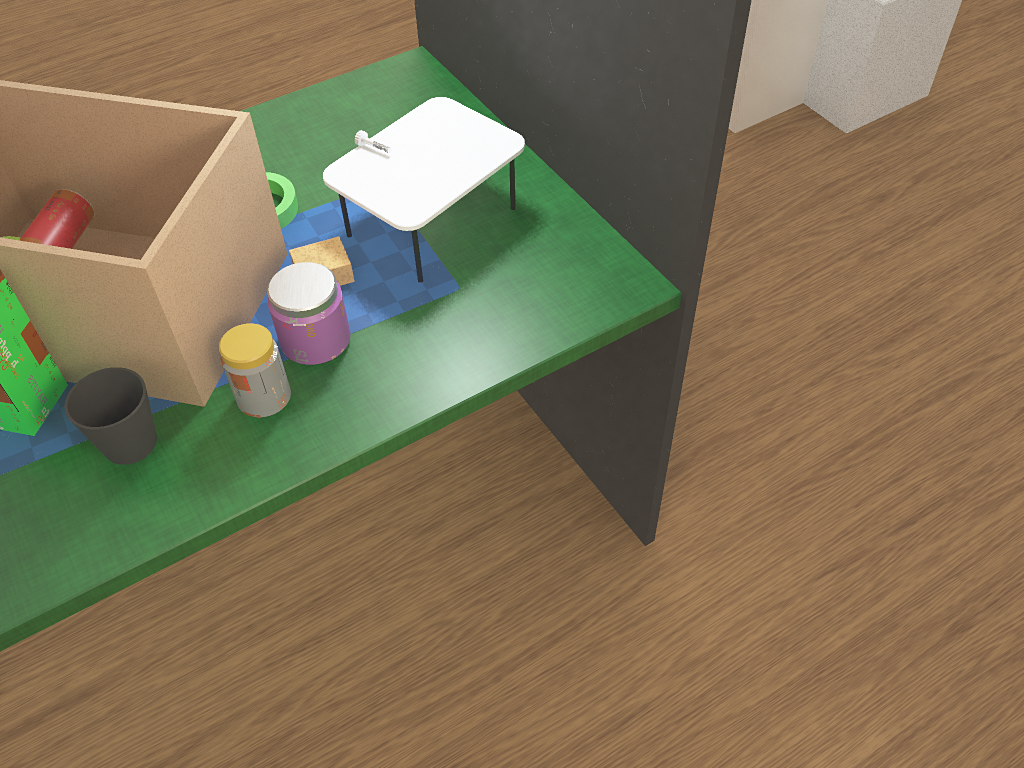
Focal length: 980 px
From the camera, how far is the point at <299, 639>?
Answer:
5 feet
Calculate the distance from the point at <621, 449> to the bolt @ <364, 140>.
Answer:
2 feet
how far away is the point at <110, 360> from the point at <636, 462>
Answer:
3 feet
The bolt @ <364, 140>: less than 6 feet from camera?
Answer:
yes
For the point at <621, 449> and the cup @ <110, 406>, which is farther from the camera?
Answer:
the point at <621, 449>
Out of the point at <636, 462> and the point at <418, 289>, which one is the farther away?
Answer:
the point at <636, 462>
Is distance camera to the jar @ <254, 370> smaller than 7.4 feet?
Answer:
yes
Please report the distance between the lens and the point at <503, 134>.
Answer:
4 feet
